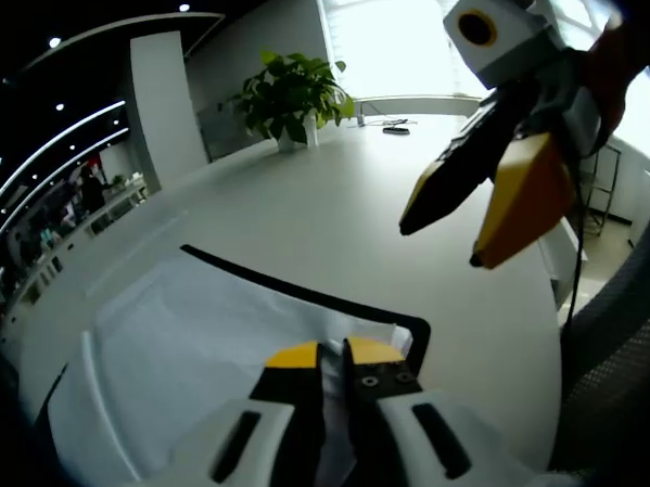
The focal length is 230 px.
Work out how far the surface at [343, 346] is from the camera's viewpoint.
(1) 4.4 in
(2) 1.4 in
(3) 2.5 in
(1) 4.4 in
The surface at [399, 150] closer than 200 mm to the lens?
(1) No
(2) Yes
(1) No
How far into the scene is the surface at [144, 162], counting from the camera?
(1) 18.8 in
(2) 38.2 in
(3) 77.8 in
(3) 77.8 in
